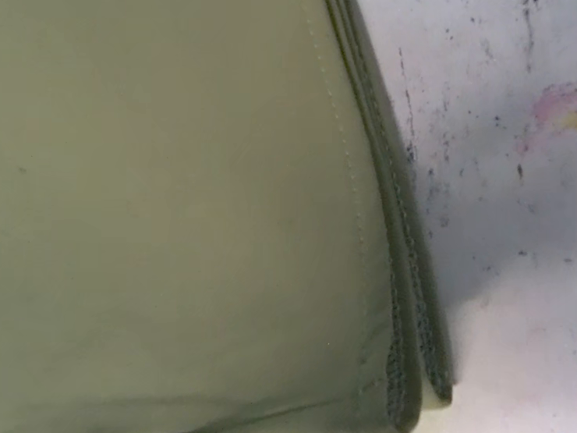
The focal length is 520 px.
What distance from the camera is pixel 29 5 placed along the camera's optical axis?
0.180 meters

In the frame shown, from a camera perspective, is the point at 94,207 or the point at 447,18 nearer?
the point at 447,18

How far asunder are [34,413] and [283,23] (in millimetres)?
148

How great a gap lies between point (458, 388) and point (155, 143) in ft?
0.352

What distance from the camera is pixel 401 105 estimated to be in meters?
0.136

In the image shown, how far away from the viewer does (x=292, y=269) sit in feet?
0.503

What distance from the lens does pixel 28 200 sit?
0.189 meters

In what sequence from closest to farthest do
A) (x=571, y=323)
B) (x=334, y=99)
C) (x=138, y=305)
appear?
(x=571, y=323)
(x=334, y=99)
(x=138, y=305)

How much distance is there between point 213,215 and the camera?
0.162 m

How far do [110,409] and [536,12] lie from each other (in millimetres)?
170

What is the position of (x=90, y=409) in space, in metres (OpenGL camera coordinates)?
(-0.060, -0.057, -0.193)

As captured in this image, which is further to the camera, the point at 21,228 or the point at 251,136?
the point at 21,228

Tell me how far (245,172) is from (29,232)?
7.8 centimetres

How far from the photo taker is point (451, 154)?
0.430 ft

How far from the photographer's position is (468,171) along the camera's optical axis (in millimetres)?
130

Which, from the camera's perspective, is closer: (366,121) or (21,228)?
(366,121)

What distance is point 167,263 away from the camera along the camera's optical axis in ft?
0.561

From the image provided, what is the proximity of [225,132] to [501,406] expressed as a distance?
103 mm

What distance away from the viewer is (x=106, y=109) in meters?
0.172

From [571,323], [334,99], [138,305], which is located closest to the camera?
[571,323]

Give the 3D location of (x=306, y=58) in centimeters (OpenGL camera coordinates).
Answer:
(0.6, 4.0, -14.5)

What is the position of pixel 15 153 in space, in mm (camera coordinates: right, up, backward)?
(-81, 19, -189)
